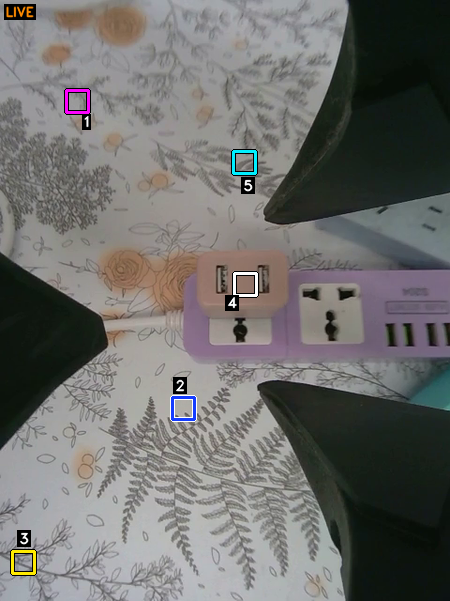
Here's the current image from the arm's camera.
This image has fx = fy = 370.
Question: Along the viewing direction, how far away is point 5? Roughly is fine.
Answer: 259mm.

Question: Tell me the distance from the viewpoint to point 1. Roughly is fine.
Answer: 274mm.

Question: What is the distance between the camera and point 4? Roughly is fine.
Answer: 159mm.

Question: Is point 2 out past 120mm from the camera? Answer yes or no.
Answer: Yes.

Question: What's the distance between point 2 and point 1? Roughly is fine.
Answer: 236mm.

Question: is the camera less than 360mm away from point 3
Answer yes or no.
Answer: Yes.

